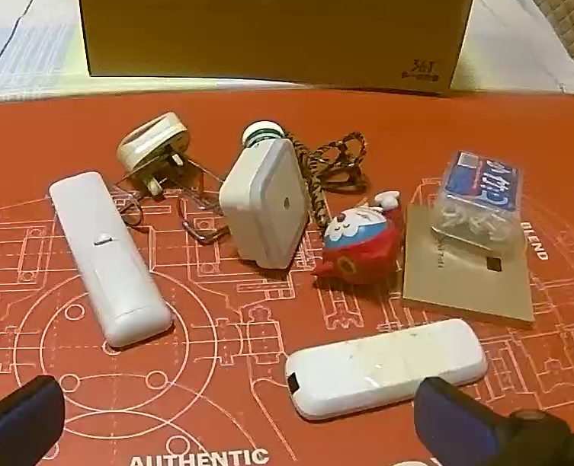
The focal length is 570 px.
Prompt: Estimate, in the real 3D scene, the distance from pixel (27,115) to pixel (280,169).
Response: 24.9 centimeters

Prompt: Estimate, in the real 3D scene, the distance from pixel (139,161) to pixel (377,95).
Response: 24.2 centimeters

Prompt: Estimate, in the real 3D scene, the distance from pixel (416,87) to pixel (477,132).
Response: 7.2 centimeters

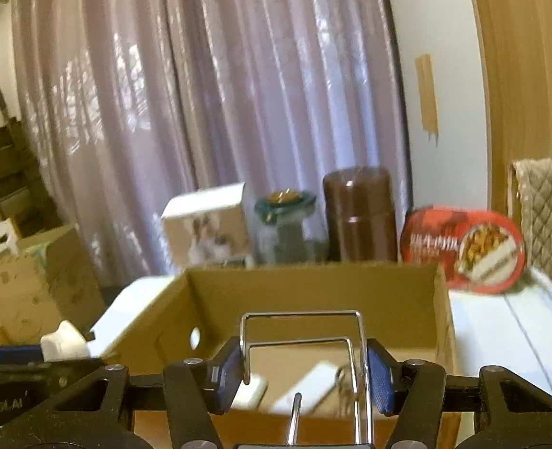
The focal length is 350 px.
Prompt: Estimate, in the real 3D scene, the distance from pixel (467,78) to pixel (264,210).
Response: 47.0 centimeters

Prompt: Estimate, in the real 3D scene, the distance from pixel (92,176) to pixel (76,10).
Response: 86.1 centimeters

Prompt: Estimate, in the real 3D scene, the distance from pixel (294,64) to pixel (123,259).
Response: 126.8 centimeters

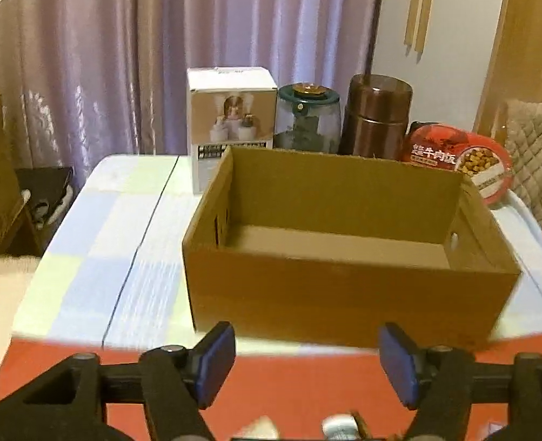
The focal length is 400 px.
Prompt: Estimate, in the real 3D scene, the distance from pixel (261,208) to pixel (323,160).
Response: 11.6 centimeters

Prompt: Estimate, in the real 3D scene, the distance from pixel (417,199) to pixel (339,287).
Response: 24.1 centimeters

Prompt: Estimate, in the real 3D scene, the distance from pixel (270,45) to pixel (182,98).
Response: 38.9 centimeters

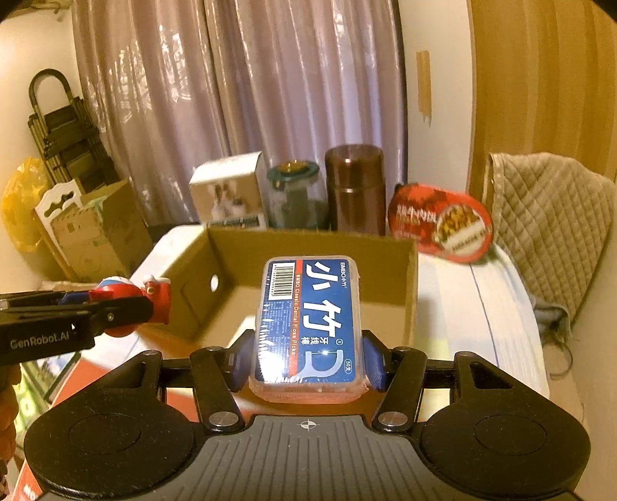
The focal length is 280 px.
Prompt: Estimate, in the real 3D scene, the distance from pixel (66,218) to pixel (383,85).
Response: 154.4 centimeters

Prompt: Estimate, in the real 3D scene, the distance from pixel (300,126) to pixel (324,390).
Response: 138.7 centimeters

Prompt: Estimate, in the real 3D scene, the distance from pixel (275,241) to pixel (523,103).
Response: 56.7 centimeters

